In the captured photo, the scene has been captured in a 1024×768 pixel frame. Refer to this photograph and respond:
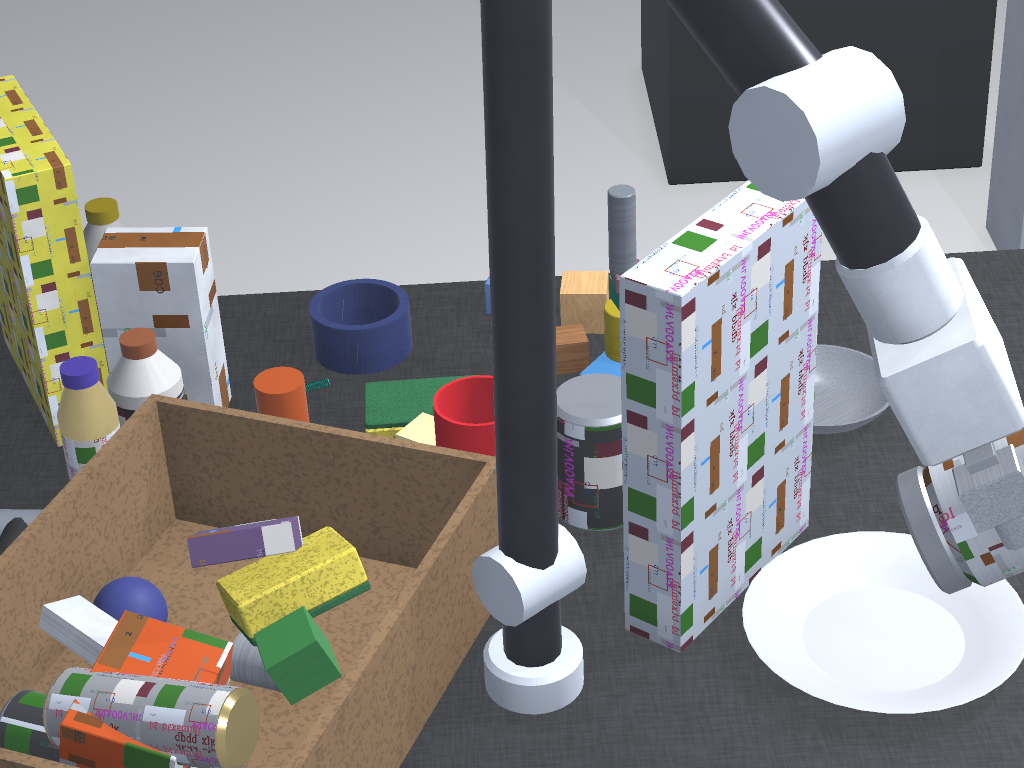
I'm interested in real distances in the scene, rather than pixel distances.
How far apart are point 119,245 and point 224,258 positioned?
1.579 m

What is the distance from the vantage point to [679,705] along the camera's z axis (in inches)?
57.48

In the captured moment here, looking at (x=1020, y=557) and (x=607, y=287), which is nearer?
(x=1020, y=557)

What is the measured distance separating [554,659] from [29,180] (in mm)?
586

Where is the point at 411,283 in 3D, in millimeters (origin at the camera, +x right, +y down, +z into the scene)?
(-158, -158, 3188)

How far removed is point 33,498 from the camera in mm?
1710

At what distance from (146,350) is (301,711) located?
364mm

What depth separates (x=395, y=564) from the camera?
5.275 ft

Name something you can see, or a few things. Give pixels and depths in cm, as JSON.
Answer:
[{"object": "can", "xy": [590, 452], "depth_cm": 159.0}, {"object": "cube", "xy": [571, 349], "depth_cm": 182.4}]

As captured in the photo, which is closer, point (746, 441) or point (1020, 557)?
point (1020, 557)

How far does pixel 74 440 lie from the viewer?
1631 mm

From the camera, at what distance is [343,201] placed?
343.0 cm

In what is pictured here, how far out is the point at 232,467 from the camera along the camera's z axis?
1616 mm

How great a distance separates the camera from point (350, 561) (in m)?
1.473

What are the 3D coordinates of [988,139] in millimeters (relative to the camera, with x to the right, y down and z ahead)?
(829, -426, 3521)

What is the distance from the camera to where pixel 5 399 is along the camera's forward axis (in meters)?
1.842

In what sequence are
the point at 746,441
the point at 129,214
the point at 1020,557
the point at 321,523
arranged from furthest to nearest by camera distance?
the point at 129,214, the point at 321,523, the point at 746,441, the point at 1020,557

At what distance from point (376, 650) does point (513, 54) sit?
0.413 meters
